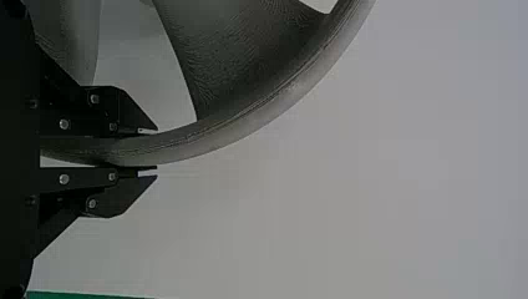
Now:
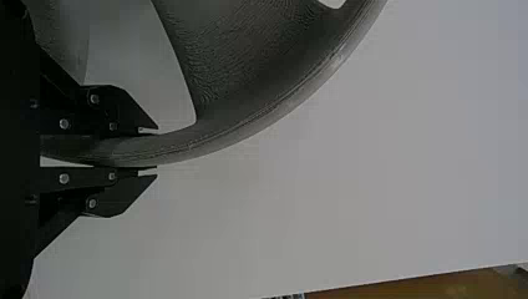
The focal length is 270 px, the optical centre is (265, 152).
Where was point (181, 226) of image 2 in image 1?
[142, 236]
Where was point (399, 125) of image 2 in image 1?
[344, 187]
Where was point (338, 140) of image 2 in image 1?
[290, 189]
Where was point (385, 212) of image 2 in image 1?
[322, 262]
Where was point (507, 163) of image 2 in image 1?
[434, 239]
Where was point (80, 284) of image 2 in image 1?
[40, 272]
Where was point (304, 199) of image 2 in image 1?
[253, 235]
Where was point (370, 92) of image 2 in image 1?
[324, 155]
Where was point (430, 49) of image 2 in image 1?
[378, 129]
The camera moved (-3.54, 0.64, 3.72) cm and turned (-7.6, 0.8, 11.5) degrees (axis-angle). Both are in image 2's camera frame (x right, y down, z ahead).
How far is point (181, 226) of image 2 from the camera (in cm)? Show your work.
In image 1: (142, 236)
Lens distortion: small
Without the rotation = (142, 236) rotated by (7.6, -0.8, -11.5) degrees = (157, 221)
Parallax in x = 157 - 181 = -24 px
Pixels from centre = 157 - 265 = -108 px
Depth = (focal length · move right - pixels from centre · move ahead) / parallax = (270 · (-3.54) - (-108) · 3.72) / (-24) = (-955.8 - (-401.76)) / (-24) = -554.04 / (-24) = 23.1 cm
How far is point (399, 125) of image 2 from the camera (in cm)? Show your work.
In image 1: (344, 187)
Lens distortion: small
Without the rotation = (344, 187) rotated by (7.6, -0.8, -11.5) degrees = (341, 135)
Parallax in x = 341 - 399 = -58 px
Pixels from centre = 341 - 265 = 76 px
Depth = (focal length · move right - pixels from centre · move ahead) / parallax = (270 · (-3.54) - 76 · 3.72) / (-58) = (-955.8 - 282.72) / (-58) = -1238.52 / (-58) = 21.4 cm
